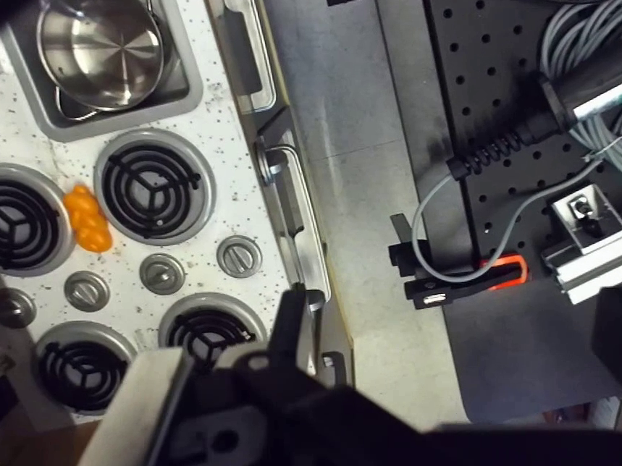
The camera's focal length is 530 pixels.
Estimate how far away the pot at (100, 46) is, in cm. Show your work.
Actual span ≈ 12.7 cm
Edges: (38, 48), (162, 48)
Apparent span = 162 - 38 = 124 px
Depth = focal length * actual span / apparent span = 530 * 12.7 / 124 = 54.3 cm
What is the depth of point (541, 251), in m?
0.470
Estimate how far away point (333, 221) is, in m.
1.192
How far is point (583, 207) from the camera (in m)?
0.444
